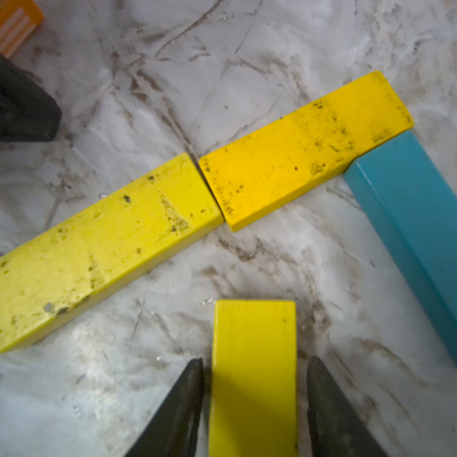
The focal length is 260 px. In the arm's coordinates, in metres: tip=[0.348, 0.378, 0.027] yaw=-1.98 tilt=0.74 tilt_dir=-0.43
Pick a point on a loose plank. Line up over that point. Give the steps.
Loose plank: pixel (253, 375)
Spot straight below the gripper: (257, 373)
Error right in the image ≈ -0.002 m
Error up in the image ≈ 0.001 m
Image right, in the arm's axes = (cos(yaw), sin(yaw)) = (cos(-1.98), sin(-1.98)) = (-0.398, -0.917)
Image up, in the arm's axes = (-sin(yaw), cos(yaw)) = (0.917, -0.398)
Move = error right × image right + error up × image up = -0.002 × (-0.398, -0.917) + 0.001 × (0.917, -0.398) = (0.002, 0.001) m
Goal = tip + move = (0.348, 0.378) + (0.002, 0.001) = (0.350, 0.379) m
Length of the move = √(0.002² + 0.001²) = 0.002 m
Lined up to begin with (within 0.02 m)? 0.002 < 0.02, so yes
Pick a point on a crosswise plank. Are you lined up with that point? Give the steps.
Crosswise plank: pixel (445, 253)
Spot straight below the gripper: (257, 373)
Error right in the image ≈ 0.071 m
Error up in the image ≈ 0.042 m
Image right, in the arm's axes = (cos(yaw), sin(yaw)) = (cos(-1.98), sin(-1.98)) = (-0.398, -0.917)
Image up, in the arm's axes = (-sin(yaw), cos(yaw)) = (0.917, -0.398)
Move = error right × image right + error up × image up = 0.071 × (-0.398, -0.917) + 0.042 × (0.917, -0.398) = (0.010, -0.082) m
Goal = tip + move = (0.348, 0.378) + (0.010, -0.082) = (0.358, 0.296) m
Length of the move = √(0.010² + (-0.082)²) = 0.083 m
Lined up (within 0.02 m)? 0.083 ≥ 0.02, so no
